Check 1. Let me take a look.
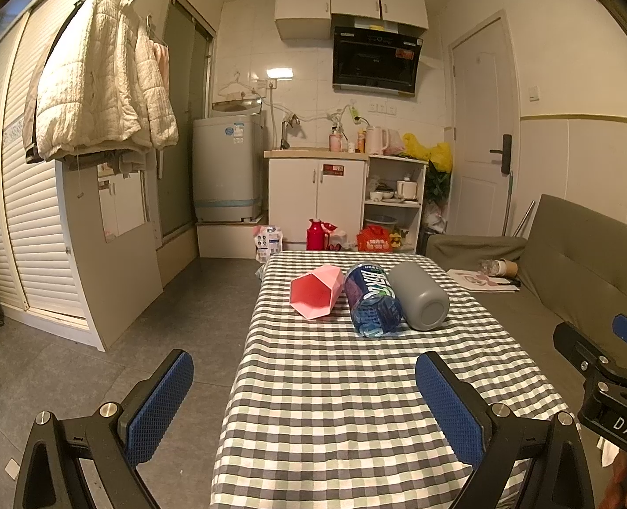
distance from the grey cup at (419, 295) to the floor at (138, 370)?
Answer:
3.5 feet
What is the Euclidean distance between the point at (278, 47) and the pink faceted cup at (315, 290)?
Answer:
8.3 feet
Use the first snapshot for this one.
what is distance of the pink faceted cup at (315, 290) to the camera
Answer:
1.2 feet
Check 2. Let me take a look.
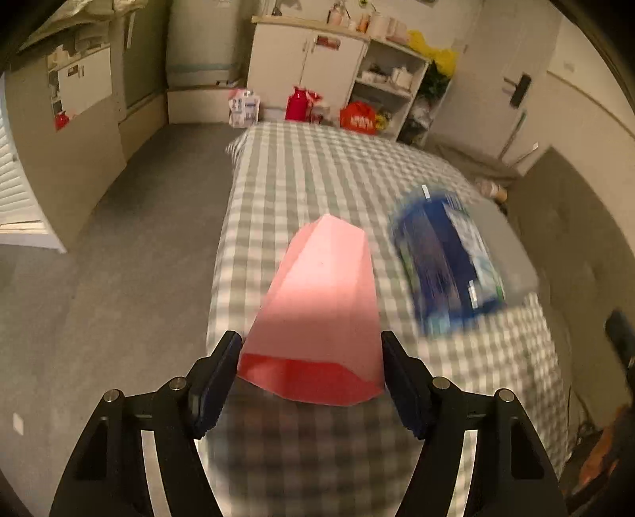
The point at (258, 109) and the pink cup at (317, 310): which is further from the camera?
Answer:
the point at (258, 109)
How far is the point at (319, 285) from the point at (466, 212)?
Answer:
0.5 feet
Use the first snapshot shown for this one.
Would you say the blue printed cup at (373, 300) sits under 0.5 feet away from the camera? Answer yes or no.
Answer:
no
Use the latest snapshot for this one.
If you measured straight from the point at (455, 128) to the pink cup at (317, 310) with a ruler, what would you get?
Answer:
6.6 feet
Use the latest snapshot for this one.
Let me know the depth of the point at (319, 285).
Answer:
0.3 feet
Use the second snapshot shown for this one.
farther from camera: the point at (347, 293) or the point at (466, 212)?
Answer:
the point at (466, 212)
